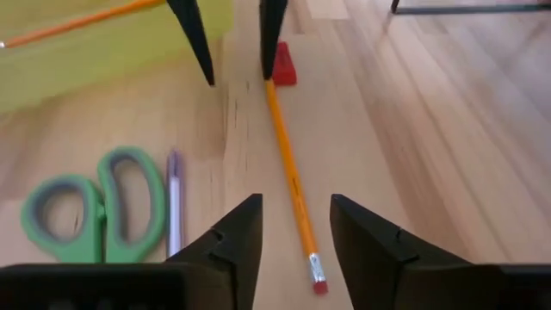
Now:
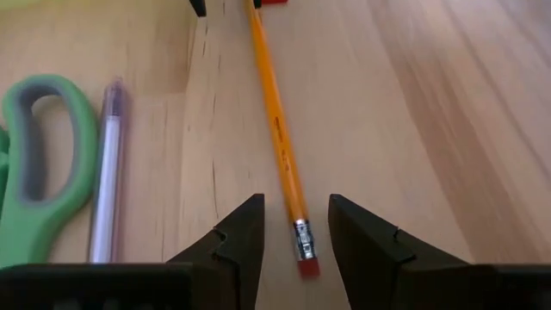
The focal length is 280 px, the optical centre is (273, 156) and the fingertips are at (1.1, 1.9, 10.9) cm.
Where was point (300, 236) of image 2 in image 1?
[313, 266]
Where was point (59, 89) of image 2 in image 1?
[135, 156]
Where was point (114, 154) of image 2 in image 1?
[178, 206]
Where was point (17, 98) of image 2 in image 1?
[108, 164]
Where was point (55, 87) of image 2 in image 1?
[132, 155]
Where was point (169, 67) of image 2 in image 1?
[210, 138]
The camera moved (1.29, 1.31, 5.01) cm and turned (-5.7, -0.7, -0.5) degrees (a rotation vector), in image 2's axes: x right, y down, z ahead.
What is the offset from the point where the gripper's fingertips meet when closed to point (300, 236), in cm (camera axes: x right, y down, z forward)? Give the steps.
In image 1: (313, 266)
Lens distortion: small
Corrected for the turn = (313, 266) rotated by (5.7, 0.7, 0.5) degrees = (314, 235)
Shift in x = 314 - 300 = 14 px
Pixels from centre = 314 - 273 = 41 px
Depth = (focal length * move right - pixels from centre * move ahead) / shift = (280 * 1.29 - 41 * 5.01) / 14 = (361.2 - 205.41) / 14 = 155.79 / 14 = 11.1 cm
Right of the camera = (x - centre x) * depth / focal length = (300 - 273) * 11.1 / 280 = 1.1 cm
Down from the camera = (y - centre y) * depth / focal length = (236 - 156) * 11.1 / 280 = 3.2 cm
From the fingertips = (right, down, depth) - fingertips = (1.1, 3.2, 11.1) - (1.1, 1.9, 10.9) = (0.0, 1.3, 0.2) cm
Between the fingers? maybe
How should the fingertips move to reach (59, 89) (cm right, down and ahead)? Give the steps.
In image 1: (135, 156)
Lens distortion: small
Corrected for the turn = (135, 156) rotated by (5.7, 0.7, 0.5) degrees = (139, 127)
Shift in x = 139 - 59 = 80 px
Pixels from centre = 139 - 273 = -134 px
Depth = (focal length * move right - pixels from centre * move ahead) / shift = (280 * 1.29 - (-134) * 5.01) / 80 = (361.2 - (-671.34)) / 80 = 1032.54 / 80 = 12.9 cm
Right of the camera = (x - centre x) * depth / focal length = (59 - 273) * 12.9 / 280 = -9.9 cm
Down from the camera = (y - centre y) * depth / focal length = (89 - 156) * 12.9 / 280 = -3.1 cm
From the fingertips = (right, down, depth) - fingertips = (-9.9, -3.1, 12.9) - (1.1, 1.9, 10.9) = (-11.0, -5.0, 2.0) cm
Between the fingers? no
